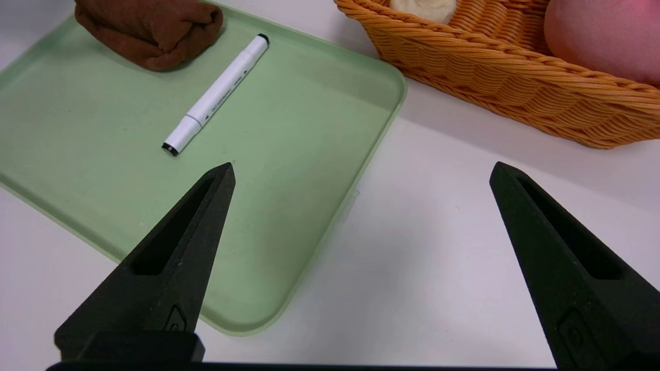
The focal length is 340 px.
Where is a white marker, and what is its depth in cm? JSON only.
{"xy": [196, 119], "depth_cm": 29.6}
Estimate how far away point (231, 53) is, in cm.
34.6
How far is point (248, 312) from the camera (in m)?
0.240
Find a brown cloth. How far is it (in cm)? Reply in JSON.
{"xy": [157, 31], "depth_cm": 30.0}
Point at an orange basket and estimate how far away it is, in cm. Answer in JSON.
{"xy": [482, 58], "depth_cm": 22.6}
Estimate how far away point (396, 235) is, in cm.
26.1
